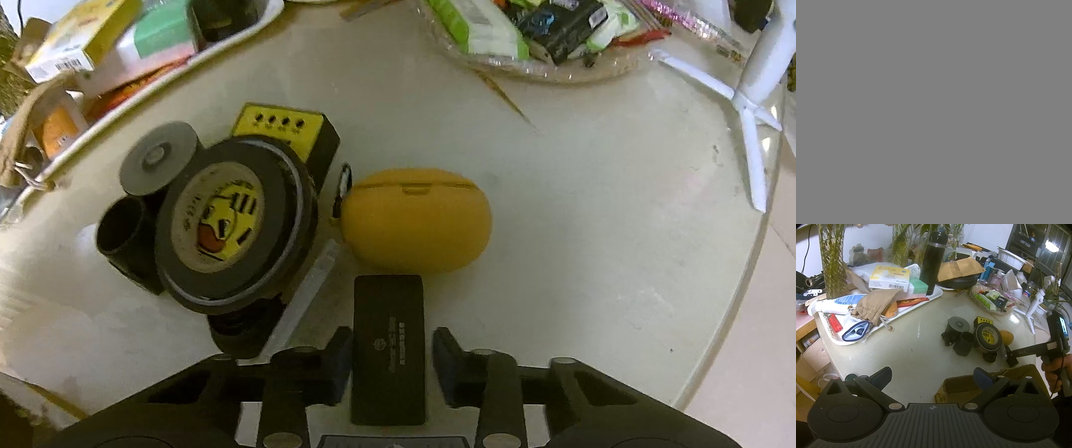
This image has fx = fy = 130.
Tell me by how much the spot at pixel 926,252 is farther from the camera than the spot at pixel 883,350. [meters] Number only.
0.09
Tell me by how much the spot at pixel 913,261 is farther from the camera than the spot at pixel 935,260. [meters] Number only.
0.38
Tell me by how much the spot at pixel 864,313 is farther from the camera than the cardboard box at 959,387. [meters] Number only.
0.03
Report the point-to-point distance between the spot at pixel 883,350 and the cardboard box at 959,387. [meters] Number only.
0.18
How far does the spot at pixel 857,365 lie from the point of view of this shot, in meters? Number only.
0.23
How much is the distance from the spot at pixel 864,313 to the spot at pixel 926,252, in meters? Number only.
0.29
Give me the range from the camera to the spot at pixel 1021,384. [meters] Number only.
0.07
How far are the spot at pixel 857,365 and the spot at pixel 935,260 from each other, in meters? Number only.
0.39
